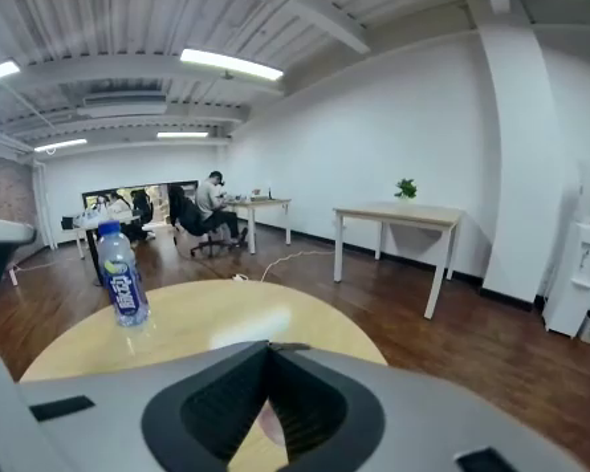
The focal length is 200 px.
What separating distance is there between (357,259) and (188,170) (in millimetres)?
4898

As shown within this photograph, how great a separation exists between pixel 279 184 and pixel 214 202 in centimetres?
152.8

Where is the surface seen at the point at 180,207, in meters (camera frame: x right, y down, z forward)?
(-1.378, -0.362, 2.201)

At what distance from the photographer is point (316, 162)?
2.974 m

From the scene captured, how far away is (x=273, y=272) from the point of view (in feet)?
7.007

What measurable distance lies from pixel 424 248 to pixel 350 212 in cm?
115.1

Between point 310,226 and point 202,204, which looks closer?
point 202,204

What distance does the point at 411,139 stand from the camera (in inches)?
75.77

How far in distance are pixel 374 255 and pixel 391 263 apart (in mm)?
266

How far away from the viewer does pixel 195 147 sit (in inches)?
193.78

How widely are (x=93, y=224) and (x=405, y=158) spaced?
3.285 meters

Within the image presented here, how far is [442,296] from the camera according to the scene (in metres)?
1.595

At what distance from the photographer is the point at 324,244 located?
3.106 m

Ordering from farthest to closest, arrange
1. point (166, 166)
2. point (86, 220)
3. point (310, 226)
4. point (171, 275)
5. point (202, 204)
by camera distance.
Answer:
point (166, 166) > point (310, 226) > point (202, 204) > point (171, 275) > point (86, 220)

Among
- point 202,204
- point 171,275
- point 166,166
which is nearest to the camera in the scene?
point 171,275

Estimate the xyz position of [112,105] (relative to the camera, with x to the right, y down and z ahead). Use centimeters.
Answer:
(-267.4, -205.3, 200.1)

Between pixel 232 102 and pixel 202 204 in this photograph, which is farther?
pixel 232 102

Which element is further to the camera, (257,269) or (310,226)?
(310,226)

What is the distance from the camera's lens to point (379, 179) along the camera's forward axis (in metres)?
2.313

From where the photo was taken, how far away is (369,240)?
8.416 ft

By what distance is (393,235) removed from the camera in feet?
7.633

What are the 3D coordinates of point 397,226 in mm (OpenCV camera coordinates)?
(1190, -121, 2267)

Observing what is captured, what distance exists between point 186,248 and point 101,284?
56.47 inches
